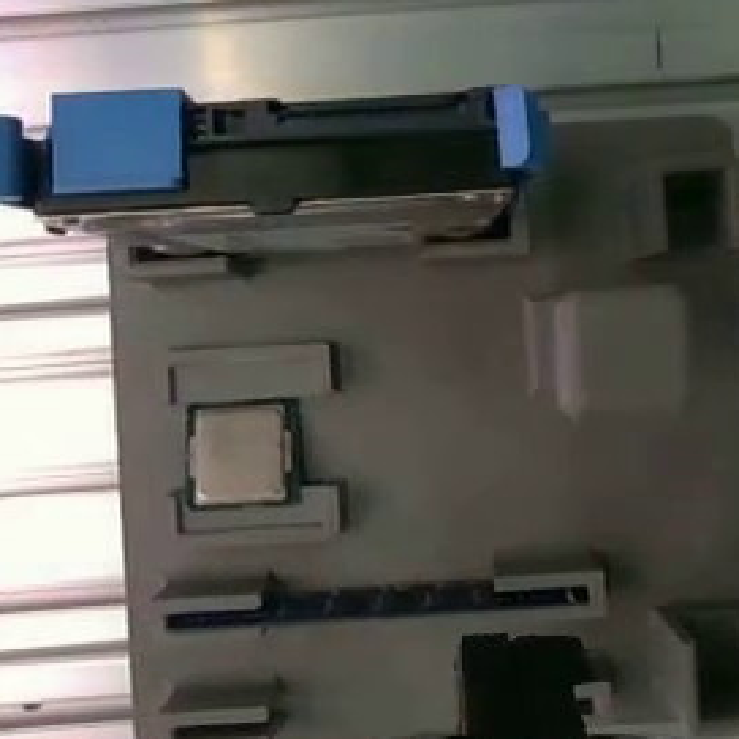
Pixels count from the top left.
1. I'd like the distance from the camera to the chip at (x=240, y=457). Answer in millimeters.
358 mm
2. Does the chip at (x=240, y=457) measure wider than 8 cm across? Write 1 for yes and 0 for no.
0
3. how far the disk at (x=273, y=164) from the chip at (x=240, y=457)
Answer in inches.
6.4 in
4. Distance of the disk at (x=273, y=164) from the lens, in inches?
8.8 in
